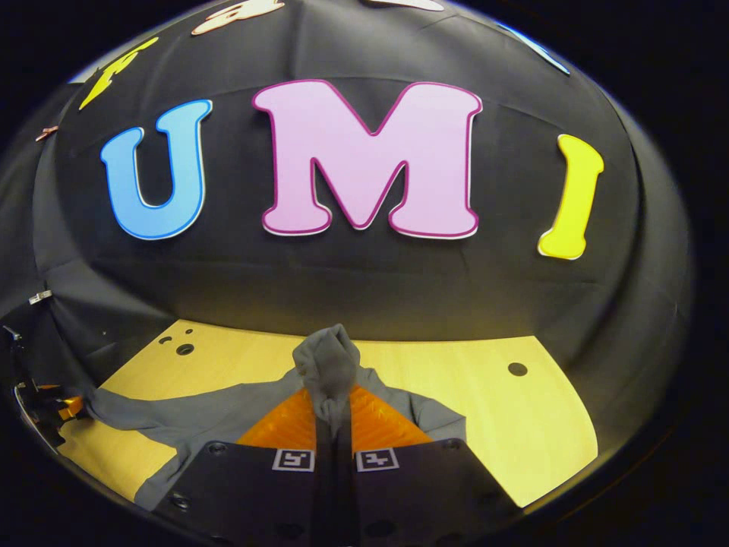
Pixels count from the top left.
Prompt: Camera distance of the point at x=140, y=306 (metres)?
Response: Measured from the camera, the point at x=140, y=306 is 0.502 metres away.

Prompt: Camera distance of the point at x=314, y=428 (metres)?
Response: Measured from the camera, the point at x=314, y=428 is 0.084 metres away.

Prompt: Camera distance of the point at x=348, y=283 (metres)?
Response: Measured from the camera, the point at x=348, y=283 is 0.462 metres away.

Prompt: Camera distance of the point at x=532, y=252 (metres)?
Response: Measured from the camera, the point at x=532, y=252 is 0.414 metres away.

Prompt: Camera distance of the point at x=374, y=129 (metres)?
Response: Measured from the camera, the point at x=374, y=129 is 0.302 metres away.

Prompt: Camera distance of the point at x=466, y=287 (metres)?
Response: Measured from the camera, the point at x=466, y=287 is 0.467 metres away.

